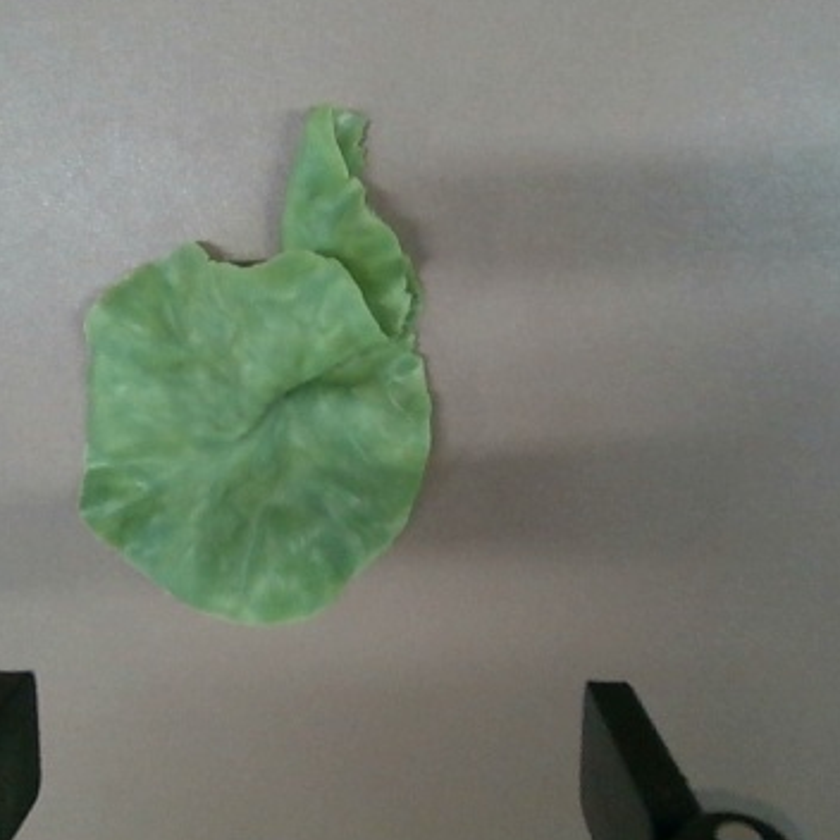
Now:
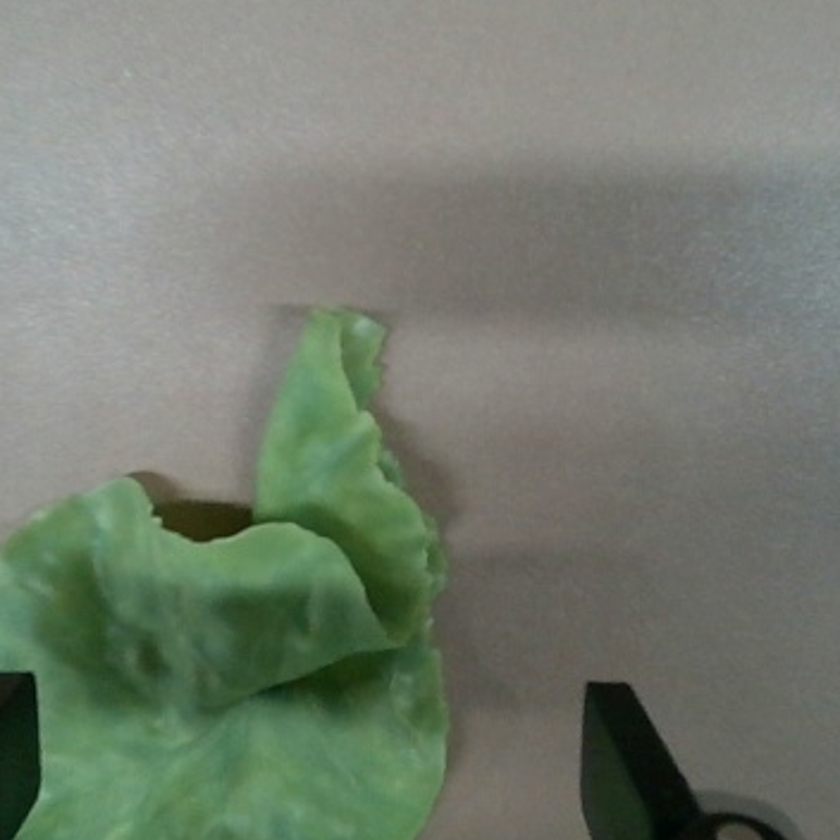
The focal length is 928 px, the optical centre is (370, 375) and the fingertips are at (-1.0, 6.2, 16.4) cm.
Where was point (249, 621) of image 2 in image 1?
[281, 328]
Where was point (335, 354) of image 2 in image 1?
[330, 132]
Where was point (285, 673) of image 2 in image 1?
[309, 369]
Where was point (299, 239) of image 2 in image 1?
[302, 62]
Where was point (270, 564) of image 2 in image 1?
[294, 280]
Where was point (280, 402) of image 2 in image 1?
[293, 177]
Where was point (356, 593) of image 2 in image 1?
[357, 298]
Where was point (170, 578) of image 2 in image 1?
[224, 305]
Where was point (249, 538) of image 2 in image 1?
[278, 262]
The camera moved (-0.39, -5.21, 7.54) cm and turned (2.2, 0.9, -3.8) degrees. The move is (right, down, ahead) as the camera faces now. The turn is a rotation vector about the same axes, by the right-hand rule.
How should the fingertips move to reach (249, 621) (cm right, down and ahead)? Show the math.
In image 1: (281, 328)
Lens distortion: small
With the camera's turn undone = (281, 328) rotated by (-2.2, -0.9, 3.8) degrees = (269, 357)
Parallax in y = 357 - 621 = -264 px
Pixels from centre = 357 - 375 = -18 px
Depth = (focal length * move down - pixels from centre * move ahead) / parallax = (928 * (-5.21) - (-18) * 7.54) / (-264) = (-4834.88 - (-135.72)) / (-264) = -4699.16 / (-264) = 17.8 cm
Right of the camera = (x - centre x) * depth / focal length = (249 - 370) * 17.8 / 928 = -2.3 cm
Down from the camera = (y - centre y) * depth / focal length = (621 - 375) * 17.8 / 928 = 4.7 cm
From the fingertips = (right, down, depth) - fingertips = (-2.3, 4.7, 17.8) - (-1.0, 6.2, 16.4) = (-1.3, -1.5, 1.4) cm
Between the fingers? maybe
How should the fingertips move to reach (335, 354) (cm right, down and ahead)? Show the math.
In image 1: (330, 132)
Lens distortion: small
With the camera's turn undone = (330, 132) rotated by (-2.2, -0.9, 3.8) degrees = (331, 167)
Parallax in y = 167 - 354 = -187 px
Pixels from centre = 167 - 375 = -208 px
Depth = (focal length * move down - pixels from centre * move ahead) / parallax = (928 * (-5.21) - (-208) * 7.54) / (-187) = (-4834.88 - (-1568.32)) / (-187) = -3266.56 / (-187) = 17.5 cm
Right of the camera = (x - centre x) * depth / focal length = (335 - 370) * 17.5 / 928 = -0.7 cm
Down from the camera = (y - centre y) * depth / focal length = (354 - 375) * 17.5 / 928 = -0.4 cm
From the fingertips = (right, down, depth) - fingertips = (-0.7, -0.4, 17.5) - (-1.0, 6.2, 16.4) = (0.3, -6.6, 1.1) cm
Between the fingers? no
